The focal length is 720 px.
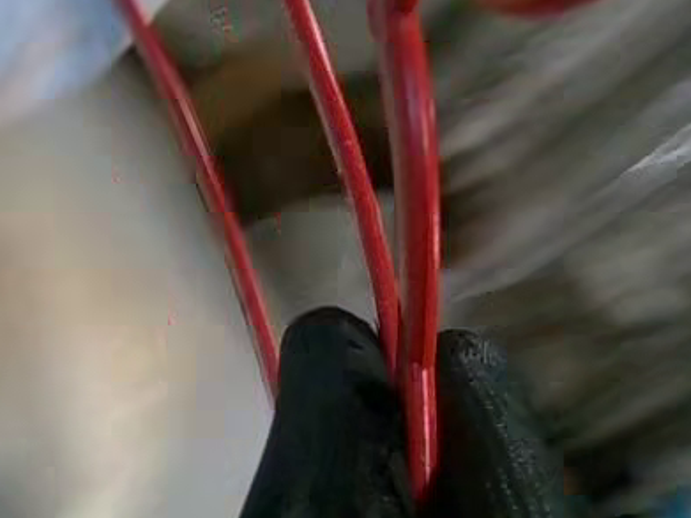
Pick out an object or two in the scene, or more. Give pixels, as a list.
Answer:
- thin red wire hanger (393, 174)

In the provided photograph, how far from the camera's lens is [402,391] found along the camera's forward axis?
72mm

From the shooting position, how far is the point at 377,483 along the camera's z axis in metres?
0.061

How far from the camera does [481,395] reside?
7.1 centimetres

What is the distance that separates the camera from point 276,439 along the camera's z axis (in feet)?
0.218

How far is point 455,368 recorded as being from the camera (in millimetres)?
75

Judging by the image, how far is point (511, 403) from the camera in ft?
0.233

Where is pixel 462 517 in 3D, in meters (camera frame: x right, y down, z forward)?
(0.010, 0.022, 0.061)

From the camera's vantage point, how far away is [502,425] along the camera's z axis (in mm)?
68

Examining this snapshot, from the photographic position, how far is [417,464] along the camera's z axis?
6.7 centimetres

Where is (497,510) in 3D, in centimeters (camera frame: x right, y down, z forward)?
(1.3, 2.1, 6.0)
